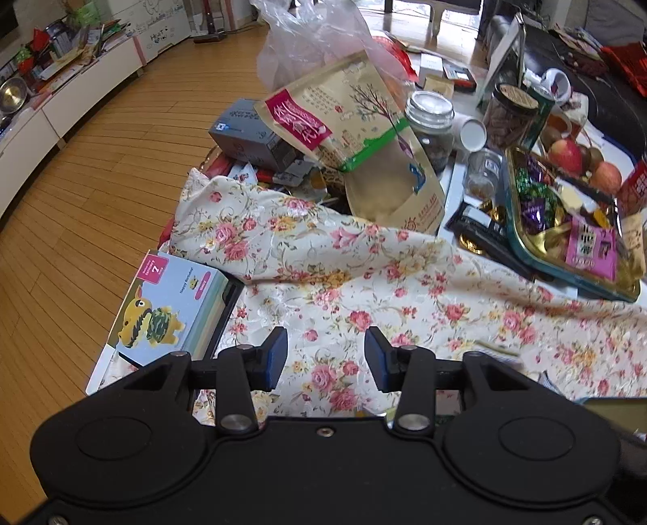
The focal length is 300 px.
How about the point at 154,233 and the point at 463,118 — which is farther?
the point at 154,233

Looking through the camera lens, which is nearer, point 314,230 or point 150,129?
point 314,230

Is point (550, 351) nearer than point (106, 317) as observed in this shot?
Yes

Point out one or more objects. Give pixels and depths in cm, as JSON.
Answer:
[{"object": "grey box", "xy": [247, 133], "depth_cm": 33.8}, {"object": "plastic bag", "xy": [320, 40], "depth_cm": 27.0}, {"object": "toy box", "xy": [170, 307], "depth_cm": 29.0}, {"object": "large beige zip pouch", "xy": [364, 133], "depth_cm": 29.7}]

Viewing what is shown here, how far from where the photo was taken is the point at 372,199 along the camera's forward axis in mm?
306

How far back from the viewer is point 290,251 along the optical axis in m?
0.303

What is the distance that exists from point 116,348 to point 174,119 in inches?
44.62

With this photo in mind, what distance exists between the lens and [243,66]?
127.9 centimetres

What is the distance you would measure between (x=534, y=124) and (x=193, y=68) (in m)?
1.701

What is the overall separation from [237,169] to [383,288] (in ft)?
0.849

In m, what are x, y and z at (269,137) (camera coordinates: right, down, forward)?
(-0.065, -0.145, 0.323)

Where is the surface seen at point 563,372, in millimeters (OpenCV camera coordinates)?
(297, 138, 273)

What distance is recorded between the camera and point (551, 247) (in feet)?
1.008

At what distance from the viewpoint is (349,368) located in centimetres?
29.4

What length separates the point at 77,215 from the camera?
82.9 centimetres

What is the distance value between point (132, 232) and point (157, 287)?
0.639m

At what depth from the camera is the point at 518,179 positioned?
32.7 cm

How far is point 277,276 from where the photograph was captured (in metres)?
0.317
